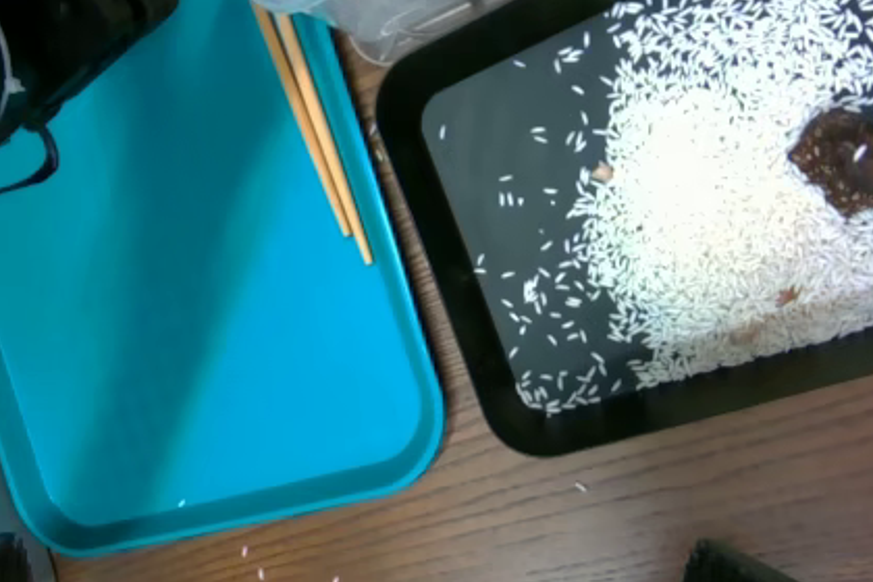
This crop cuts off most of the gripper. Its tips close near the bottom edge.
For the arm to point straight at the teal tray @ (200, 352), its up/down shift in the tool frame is 4.2in down.
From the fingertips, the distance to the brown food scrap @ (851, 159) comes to 10.6in.
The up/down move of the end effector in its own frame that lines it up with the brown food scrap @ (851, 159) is 0.9in up.
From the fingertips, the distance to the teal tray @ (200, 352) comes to 12.3in.
